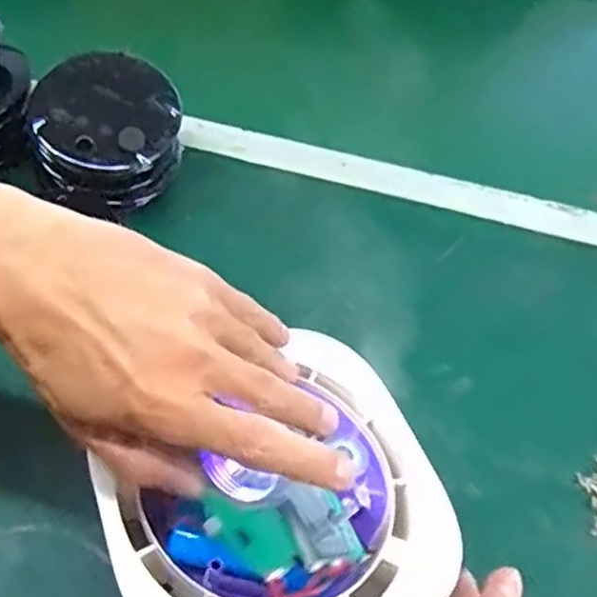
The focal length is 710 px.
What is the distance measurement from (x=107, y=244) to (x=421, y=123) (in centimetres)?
66.7

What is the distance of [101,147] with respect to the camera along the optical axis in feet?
1.523

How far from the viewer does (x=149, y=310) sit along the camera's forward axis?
24.9cm

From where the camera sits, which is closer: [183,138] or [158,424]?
[158,424]

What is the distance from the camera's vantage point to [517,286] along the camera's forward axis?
21.33 inches

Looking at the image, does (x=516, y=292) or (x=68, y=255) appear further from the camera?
(x=516, y=292)

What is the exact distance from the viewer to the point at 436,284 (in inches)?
20.78

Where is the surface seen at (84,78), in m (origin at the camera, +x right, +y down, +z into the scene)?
(-0.148, -0.151, 0.465)

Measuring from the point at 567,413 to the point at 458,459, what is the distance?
85 mm

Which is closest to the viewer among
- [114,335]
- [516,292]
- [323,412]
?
[114,335]

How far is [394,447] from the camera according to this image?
1.116 feet

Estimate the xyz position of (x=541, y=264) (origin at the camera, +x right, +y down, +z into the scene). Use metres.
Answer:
(0.166, -0.026, 0.560)

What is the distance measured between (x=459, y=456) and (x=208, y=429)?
0.238 m

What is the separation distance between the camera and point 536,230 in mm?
579

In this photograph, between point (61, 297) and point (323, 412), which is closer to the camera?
point (61, 297)

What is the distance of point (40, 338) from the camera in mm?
245

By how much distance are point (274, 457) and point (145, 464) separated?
50 millimetres

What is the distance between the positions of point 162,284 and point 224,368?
0.126 ft

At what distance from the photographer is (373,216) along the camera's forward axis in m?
0.552

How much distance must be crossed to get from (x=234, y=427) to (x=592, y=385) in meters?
0.328

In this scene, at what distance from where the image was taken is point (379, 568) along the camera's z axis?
300 mm

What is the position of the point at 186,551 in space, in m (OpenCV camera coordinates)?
(-0.048, 0.103, 0.290)

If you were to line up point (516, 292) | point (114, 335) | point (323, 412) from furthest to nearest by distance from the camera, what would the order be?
point (516, 292) > point (323, 412) > point (114, 335)
